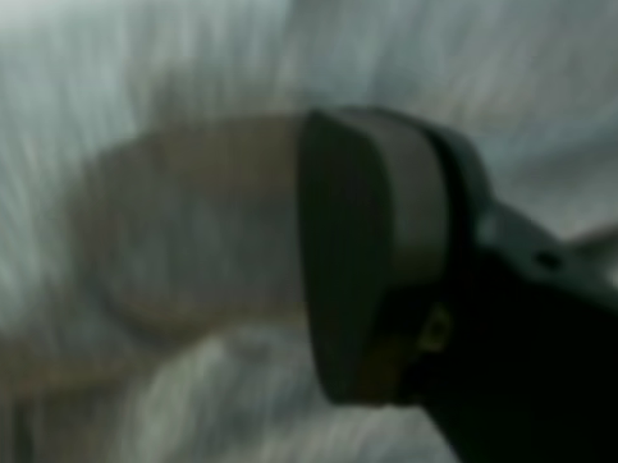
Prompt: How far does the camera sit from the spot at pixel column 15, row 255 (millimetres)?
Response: Its depth is about 145 mm.

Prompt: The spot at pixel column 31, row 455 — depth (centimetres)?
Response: Depth: 15.4 cm.

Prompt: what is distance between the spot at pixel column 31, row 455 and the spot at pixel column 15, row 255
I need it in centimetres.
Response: The distance is about 4.8 cm.

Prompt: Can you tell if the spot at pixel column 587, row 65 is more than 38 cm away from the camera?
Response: no

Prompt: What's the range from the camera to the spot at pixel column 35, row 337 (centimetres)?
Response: The depth is 14.8 cm.

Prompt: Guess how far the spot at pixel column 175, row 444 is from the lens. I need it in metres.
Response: I'd say 0.157 m.

